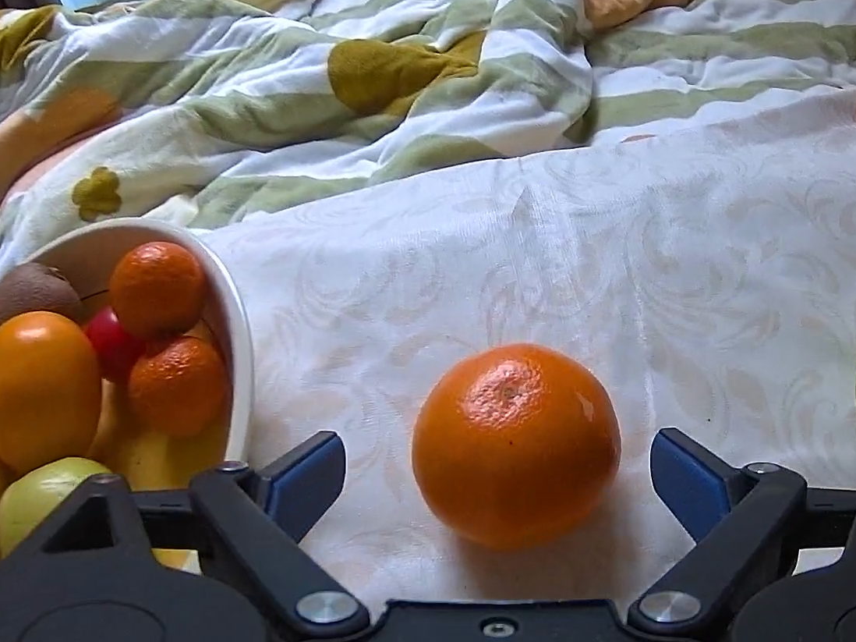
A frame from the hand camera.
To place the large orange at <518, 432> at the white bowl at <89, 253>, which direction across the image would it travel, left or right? Left.
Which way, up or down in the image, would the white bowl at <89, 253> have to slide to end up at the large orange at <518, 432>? Down.
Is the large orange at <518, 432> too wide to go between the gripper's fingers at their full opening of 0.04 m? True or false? True.
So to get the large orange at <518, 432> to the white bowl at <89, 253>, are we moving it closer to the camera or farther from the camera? Farther.
